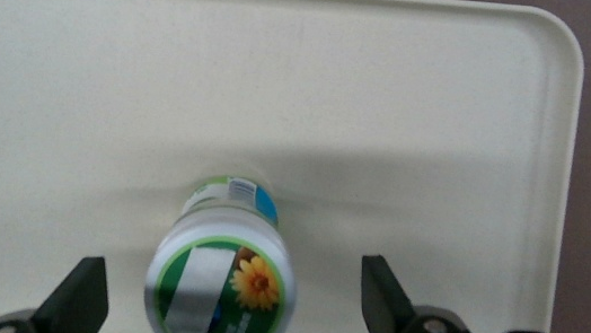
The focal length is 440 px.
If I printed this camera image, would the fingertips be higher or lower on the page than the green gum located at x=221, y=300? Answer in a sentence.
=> In the camera image, the fingertips appear higher than the green gum located at x=221, y=300.
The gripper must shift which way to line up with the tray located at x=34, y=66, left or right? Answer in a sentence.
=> For the tray located at x=34, y=66, it's left.
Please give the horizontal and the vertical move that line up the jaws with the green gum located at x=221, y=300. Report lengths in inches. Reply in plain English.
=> Needs 0.2 inches left and 0.4 inches down to point at the green gum located at x=221, y=300.
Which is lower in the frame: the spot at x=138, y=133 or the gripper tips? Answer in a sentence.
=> The gripper tips are lower in the frame.
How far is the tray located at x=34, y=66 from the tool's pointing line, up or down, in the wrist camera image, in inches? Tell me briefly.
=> 2.6 inches up in the wrist view.
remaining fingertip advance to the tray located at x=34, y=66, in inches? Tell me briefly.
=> 3.1 inches or so.
